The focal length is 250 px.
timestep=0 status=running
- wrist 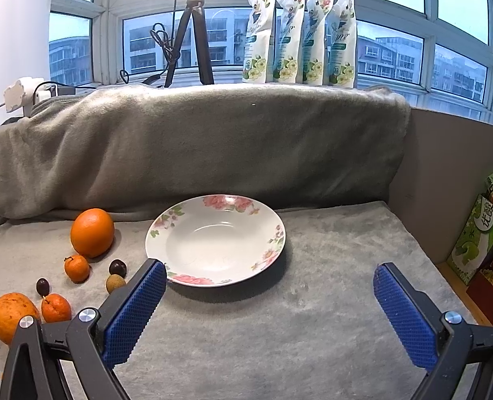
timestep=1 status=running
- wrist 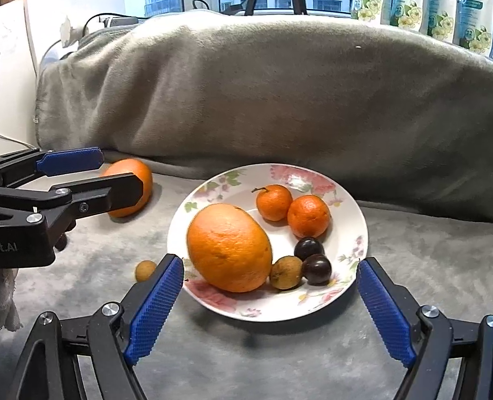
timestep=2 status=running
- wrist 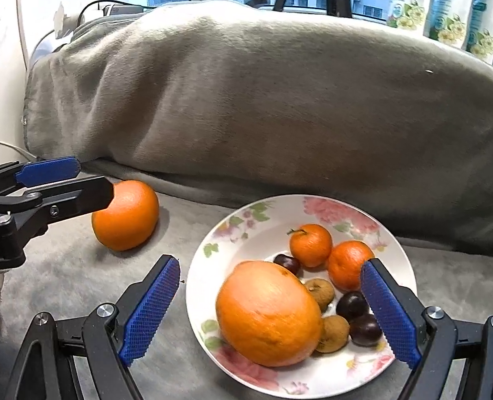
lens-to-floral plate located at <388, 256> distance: 18.4 cm.
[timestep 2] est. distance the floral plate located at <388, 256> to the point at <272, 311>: 12.6 cm.
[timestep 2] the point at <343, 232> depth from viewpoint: 21.7 cm.
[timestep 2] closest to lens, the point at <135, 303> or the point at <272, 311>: The point at <135, 303>.
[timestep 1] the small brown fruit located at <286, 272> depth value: 18.7 cm.
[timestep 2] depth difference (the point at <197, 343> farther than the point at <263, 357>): 5.1 cm.
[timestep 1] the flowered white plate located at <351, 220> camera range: 21.7 cm.
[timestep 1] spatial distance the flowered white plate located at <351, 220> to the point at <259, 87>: 15.2 cm.
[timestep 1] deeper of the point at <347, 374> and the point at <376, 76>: The point at <376, 76>.
